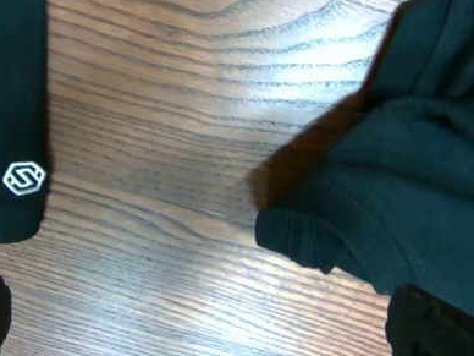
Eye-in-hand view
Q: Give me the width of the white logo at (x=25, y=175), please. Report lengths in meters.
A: 0.018 m
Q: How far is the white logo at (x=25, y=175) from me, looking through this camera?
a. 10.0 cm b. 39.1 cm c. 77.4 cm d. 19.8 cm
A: d.
